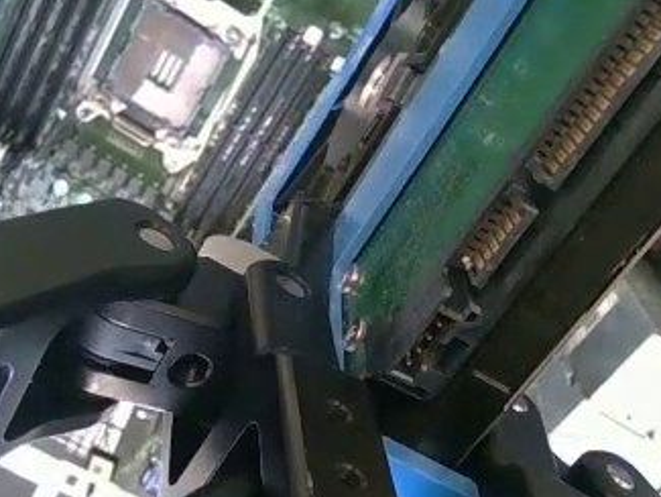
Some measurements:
What's the range from the camera to the motherboard at (x=161, y=43)?
A: 0.967 m
B: 4.377 m
C: 2.057 m
D: 0.455 m
D: 0.455 m
camera to the disk at (x=546, y=123) distance pls
A: 0.029 m
B: 0.054 m
C: 0.101 m
D: 0.015 m
C: 0.101 m
Estimate how far the motherboard at (x=161, y=43) lies from the disk at (x=546, y=123) in the physical scene.
A: 0.777 m
B: 0.385 m
B: 0.385 m
Estimate the distance from the camera to the spot at (x=167, y=267).
A: 0.206 m
B: 0.108 m
B: 0.108 m
depth of the spot at (x=198, y=280)
A: 0.217 m
B: 0.116 m
B: 0.116 m
